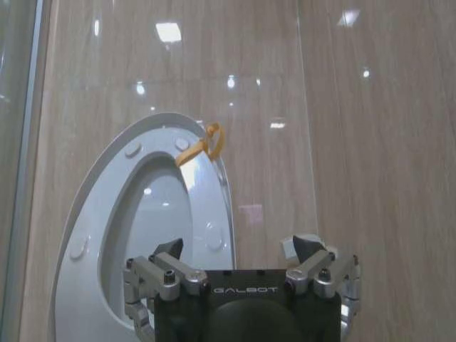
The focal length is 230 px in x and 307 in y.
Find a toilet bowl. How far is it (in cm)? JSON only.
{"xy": [138, 202], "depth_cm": 58.2}
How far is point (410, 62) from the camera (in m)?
0.39
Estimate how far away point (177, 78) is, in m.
0.94
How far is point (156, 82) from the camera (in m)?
0.94
